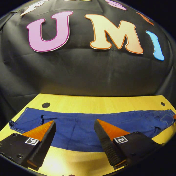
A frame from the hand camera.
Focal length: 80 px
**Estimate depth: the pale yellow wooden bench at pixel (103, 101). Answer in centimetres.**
I'd say 47 cm.

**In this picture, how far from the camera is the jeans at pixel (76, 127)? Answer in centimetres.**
Around 30 cm.

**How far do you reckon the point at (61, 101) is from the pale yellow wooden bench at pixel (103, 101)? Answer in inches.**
My estimate is 10 in.

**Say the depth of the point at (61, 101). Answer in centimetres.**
It's 46 cm away.

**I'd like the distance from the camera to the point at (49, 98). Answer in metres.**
The camera is 0.48 m from the point at (49, 98).

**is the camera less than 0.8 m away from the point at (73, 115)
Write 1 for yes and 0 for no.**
1

